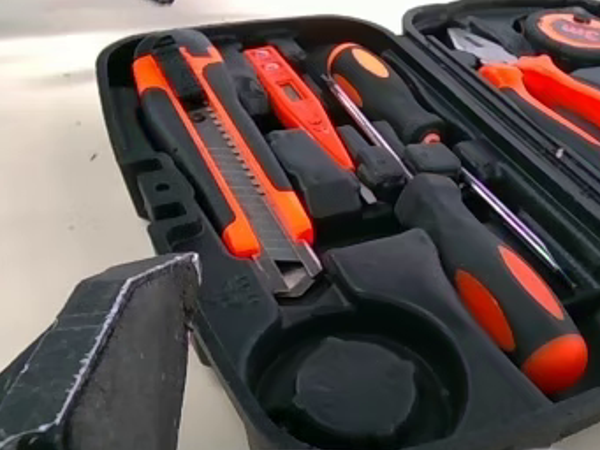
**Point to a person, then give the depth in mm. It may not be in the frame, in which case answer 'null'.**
null

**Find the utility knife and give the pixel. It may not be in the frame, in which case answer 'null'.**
column 227, row 174

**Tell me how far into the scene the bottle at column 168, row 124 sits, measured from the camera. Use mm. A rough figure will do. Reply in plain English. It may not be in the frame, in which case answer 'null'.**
null

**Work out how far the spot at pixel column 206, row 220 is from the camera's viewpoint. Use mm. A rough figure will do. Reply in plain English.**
I'd say 227 mm.

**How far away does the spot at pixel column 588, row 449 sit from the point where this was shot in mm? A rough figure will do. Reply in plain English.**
Estimated at 184 mm.

